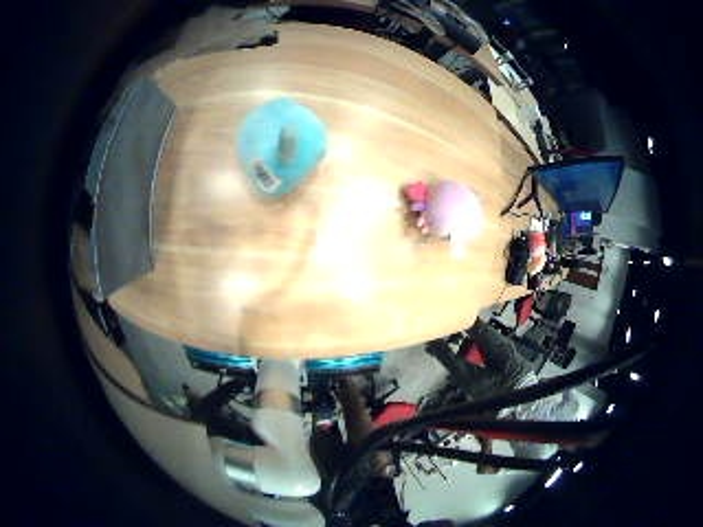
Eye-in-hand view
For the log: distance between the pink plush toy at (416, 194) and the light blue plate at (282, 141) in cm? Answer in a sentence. It's about 21.4 cm.
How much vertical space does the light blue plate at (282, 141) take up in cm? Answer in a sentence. It stands 12.4 cm high.
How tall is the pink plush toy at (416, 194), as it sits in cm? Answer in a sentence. I'd say 3.9 cm.
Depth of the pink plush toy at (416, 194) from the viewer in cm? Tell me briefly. Somewhere near 26.4 cm.
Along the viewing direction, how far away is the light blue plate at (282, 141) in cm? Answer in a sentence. It's roughly 11.5 cm from the lens.
